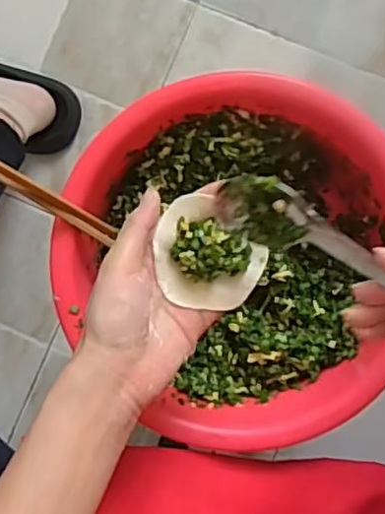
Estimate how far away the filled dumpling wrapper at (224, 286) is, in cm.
40.9
